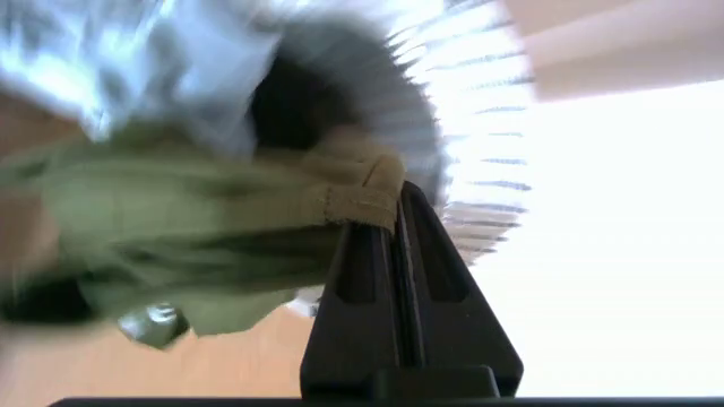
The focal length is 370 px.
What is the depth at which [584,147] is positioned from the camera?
774 millimetres

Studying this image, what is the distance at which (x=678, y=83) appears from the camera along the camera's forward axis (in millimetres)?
683

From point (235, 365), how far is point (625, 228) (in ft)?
2.58

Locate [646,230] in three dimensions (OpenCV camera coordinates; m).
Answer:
(0.513, 0.045, 0.655)

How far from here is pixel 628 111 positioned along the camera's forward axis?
2.406 feet

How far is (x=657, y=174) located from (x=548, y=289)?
290mm

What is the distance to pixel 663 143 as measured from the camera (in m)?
0.68

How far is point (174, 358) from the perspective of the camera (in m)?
0.66

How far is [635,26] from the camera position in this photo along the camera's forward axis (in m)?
0.76

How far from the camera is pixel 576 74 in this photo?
82.2 cm

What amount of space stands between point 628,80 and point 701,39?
0.12 meters

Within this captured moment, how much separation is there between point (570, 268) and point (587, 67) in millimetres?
447

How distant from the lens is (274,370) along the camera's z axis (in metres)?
0.78

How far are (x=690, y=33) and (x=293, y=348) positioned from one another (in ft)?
3.29

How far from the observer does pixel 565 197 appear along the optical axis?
763 millimetres

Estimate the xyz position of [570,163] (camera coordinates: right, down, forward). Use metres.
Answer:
(0.450, -0.088, 0.783)

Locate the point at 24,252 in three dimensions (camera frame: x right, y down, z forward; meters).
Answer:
(-0.473, 0.068, 0.515)

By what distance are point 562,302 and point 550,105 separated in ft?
1.46
